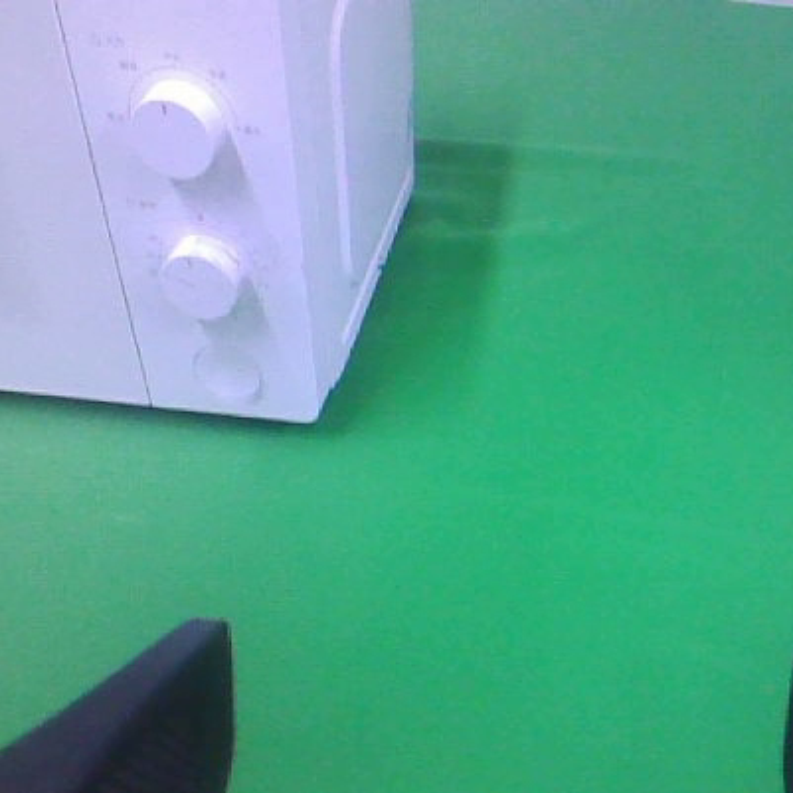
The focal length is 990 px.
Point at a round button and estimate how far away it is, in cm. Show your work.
Location: (176, 119)
Edge pixels: (151, 165), (207, 90)
Size in the image = √((207 - 151)² + (165 - 90)²) = 94 px
True size ≈ 4.0 cm
Depth = focal length × true size / size in the image = 990 × 4.0 / 94 = 42.1 cm
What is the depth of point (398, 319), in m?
0.648
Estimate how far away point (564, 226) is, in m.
0.747
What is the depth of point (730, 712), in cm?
44.0
